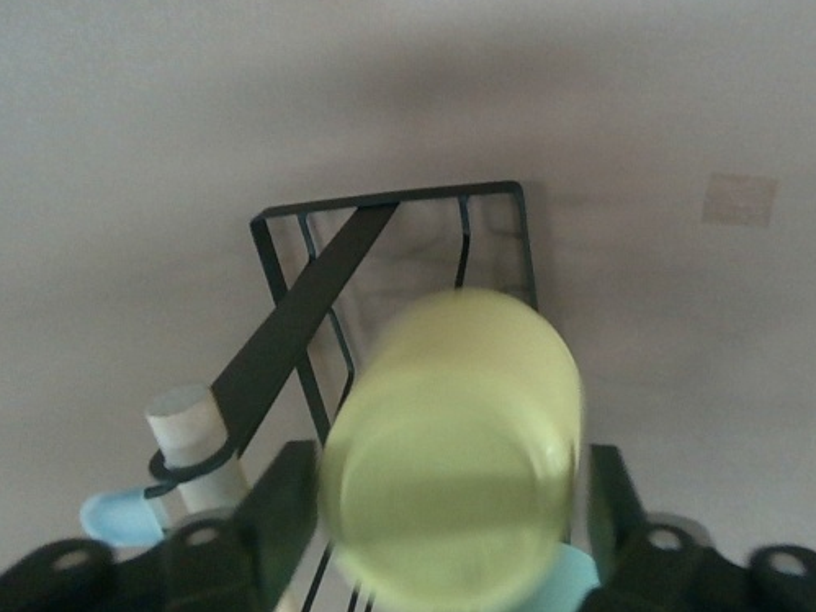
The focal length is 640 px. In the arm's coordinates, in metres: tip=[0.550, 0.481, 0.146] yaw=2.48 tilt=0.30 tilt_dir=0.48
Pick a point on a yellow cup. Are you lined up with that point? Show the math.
Yellow cup: pixel (448, 467)
Where the gripper would land: (456, 471)
Gap right in the image ≈ 0.003 m
Gap up in the image ≈ 0.022 m
Image right, in the arm's axes = (cos(yaw), sin(yaw)) = (cos(2.48), sin(2.48)) = (-0.789, 0.614)
Image up, in the arm's axes = (-sin(yaw), cos(yaw)) = (-0.614, -0.789)
Move = gap right × image right + gap up × image up = 0.003 × (-0.789, 0.614) + 0.022 × (-0.614, -0.789) = (-0.016, -0.016) m
New position = tip + move = (0.550, 0.481) + (-0.016, -0.016) = (0.534, 0.465) m
Distance to move = √((-0.016)² + (-0.016)²) = 0.023 m
Lined up (within 0.02 m)? 0.023 ≥ 0.02, so no
